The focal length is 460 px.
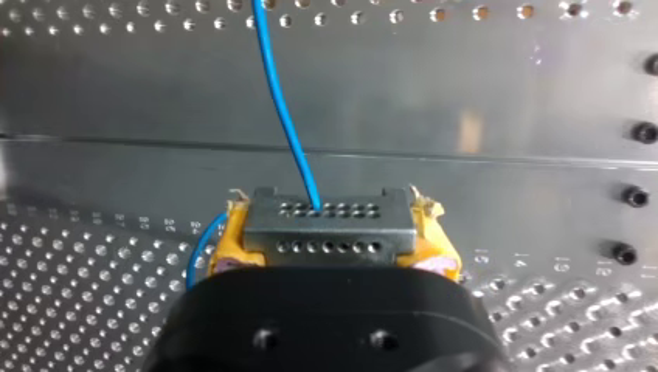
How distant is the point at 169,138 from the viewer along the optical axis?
11.60 inches

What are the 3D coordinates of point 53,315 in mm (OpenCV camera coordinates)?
(-219, 99, 373)

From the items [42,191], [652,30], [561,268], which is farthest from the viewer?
[42,191]

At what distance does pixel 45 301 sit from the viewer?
369 millimetres

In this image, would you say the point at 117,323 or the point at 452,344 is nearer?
the point at 452,344

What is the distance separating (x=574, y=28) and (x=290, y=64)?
141 millimetres

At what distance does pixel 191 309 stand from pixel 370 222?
51mm

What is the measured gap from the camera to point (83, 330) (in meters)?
0.367

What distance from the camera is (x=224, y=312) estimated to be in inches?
3.08

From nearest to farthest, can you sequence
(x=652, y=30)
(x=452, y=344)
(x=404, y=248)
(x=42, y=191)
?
(x=452, y=344)
(x=404, y=248)
(x=652, y=30)
(x=42, y=191)

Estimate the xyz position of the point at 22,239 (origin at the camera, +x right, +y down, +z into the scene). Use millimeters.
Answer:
(-234, 37, 357)

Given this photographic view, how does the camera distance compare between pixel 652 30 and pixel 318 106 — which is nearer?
pixel 652 30

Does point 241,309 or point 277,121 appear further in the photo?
point 277,121

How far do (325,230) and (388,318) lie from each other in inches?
1.58

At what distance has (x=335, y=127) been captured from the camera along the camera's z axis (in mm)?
261

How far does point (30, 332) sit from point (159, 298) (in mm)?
141

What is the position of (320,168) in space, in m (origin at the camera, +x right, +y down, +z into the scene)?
(-0.004, -0.014, 0.271)

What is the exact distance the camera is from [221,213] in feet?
0.982

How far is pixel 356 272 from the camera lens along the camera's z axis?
87 mm

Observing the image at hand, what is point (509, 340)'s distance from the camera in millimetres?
267

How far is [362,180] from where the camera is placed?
0.265 metres

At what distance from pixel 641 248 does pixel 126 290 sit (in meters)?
0.325

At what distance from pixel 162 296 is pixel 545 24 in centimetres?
29.2
